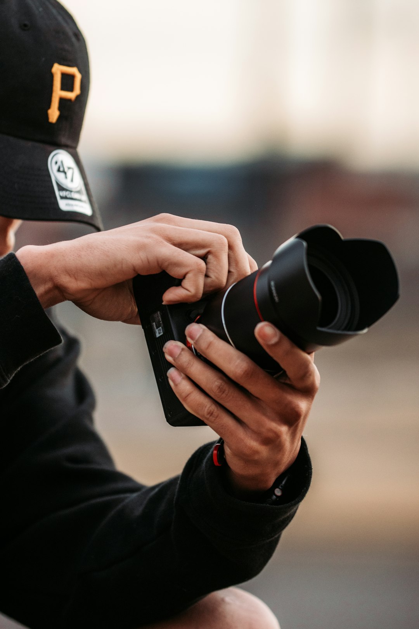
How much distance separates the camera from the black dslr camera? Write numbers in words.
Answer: seventy centimetres
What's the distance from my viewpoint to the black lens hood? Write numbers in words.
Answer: sixty-nine centimetres
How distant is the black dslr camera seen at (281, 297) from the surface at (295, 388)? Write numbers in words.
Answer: eight centimetres
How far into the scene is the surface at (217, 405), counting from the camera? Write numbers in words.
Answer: seventy-six centimetres
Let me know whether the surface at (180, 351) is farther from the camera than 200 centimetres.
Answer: no
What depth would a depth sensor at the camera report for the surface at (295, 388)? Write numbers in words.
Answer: seventy-six centimetres
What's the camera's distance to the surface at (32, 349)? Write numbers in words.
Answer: seventy-nine centimetres
